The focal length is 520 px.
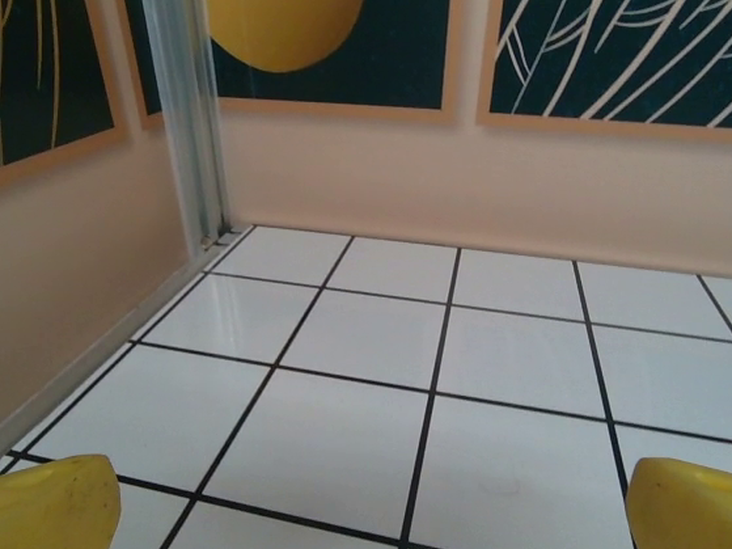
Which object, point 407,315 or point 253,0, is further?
point 253,0

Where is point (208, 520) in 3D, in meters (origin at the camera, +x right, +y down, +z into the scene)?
(-0.071, 0.111, 0.228)

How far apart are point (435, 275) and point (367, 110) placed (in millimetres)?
168

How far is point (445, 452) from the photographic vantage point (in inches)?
10.43

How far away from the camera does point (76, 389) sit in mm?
305

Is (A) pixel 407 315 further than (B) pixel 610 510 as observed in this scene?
Yes

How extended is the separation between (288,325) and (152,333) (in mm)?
93

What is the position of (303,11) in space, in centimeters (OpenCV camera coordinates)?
(-5.4, -22.7, 45.3)

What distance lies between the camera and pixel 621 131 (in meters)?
0.436

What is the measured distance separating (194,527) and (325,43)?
39.6 centimetres

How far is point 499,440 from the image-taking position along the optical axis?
27.3cm

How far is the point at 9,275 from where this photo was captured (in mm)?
328

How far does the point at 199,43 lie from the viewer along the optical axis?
0.477 metres

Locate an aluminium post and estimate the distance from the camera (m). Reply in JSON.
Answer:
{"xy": [190, 108], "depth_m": 0.493}

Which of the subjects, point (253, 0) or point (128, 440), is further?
point (253, 0)

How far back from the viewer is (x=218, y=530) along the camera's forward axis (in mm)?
224

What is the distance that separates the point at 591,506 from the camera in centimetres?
23.7

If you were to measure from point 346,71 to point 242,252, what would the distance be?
0.186 m
